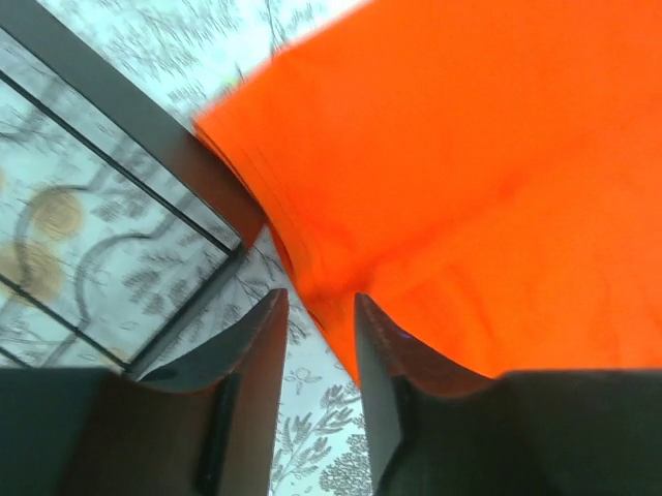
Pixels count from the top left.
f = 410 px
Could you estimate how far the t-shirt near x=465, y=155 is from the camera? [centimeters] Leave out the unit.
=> 21.0
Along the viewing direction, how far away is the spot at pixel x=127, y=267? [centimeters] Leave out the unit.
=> 22.3
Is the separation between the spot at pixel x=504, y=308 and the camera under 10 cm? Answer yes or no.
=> no
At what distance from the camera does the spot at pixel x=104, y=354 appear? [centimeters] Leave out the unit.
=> 23.8
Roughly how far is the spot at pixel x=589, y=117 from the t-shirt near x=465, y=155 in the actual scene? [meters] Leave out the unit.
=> 0.066
